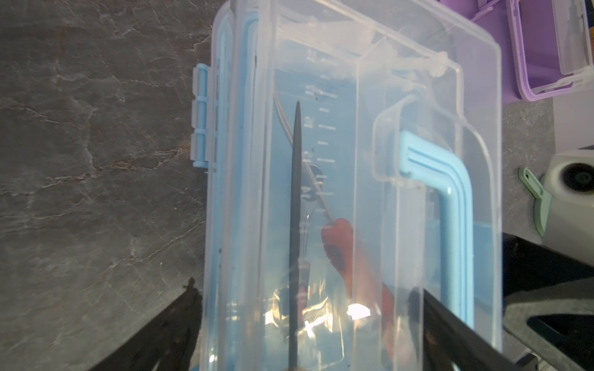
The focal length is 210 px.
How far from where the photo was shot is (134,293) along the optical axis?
0.150 meters

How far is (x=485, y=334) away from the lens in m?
0.113

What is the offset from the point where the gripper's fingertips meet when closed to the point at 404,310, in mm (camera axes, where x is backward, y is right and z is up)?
(-35, 66, -24)

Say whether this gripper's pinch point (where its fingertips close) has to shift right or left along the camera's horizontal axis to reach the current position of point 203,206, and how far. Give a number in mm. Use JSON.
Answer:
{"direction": "left", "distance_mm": 77}

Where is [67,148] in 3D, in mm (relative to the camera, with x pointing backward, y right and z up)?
(-138, -154, 22)

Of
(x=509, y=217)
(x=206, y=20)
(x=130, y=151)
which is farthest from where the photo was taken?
(x=509, y=217)

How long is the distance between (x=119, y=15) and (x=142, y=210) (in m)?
0.133

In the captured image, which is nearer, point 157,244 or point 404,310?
point 404,310

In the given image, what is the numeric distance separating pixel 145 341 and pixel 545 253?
0.730 feet

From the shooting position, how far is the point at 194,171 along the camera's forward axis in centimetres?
16.7

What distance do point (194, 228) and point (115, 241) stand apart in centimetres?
5.0

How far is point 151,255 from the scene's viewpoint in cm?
15.5

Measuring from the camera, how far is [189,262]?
0.540 ft

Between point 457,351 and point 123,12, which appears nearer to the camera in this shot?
point 457,351

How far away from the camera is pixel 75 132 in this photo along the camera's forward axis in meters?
0.140

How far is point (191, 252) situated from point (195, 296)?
8.4 cm

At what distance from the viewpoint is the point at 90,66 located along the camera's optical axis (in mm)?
143

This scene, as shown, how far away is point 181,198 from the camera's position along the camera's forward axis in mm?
163

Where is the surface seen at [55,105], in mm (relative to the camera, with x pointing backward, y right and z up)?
(-136, -159, 47)

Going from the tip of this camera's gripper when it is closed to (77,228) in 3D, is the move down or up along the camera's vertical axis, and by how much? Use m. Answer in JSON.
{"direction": "up", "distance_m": 0.022}

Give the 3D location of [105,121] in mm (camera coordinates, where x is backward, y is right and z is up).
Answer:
(-146, -135, 41)

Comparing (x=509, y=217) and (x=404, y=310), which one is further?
(x=509, y=217)

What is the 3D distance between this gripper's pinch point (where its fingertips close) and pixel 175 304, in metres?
0.050

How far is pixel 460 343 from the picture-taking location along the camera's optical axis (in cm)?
6.5

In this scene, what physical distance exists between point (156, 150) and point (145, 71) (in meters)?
0.055

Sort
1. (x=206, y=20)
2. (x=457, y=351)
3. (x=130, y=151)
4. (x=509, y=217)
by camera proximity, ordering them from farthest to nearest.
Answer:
1. (x=509, y=217)
2. (x=206, y=20)
3. (x=130, y=151)
4. (x=457, y=351)

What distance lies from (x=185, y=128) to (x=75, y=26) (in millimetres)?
89
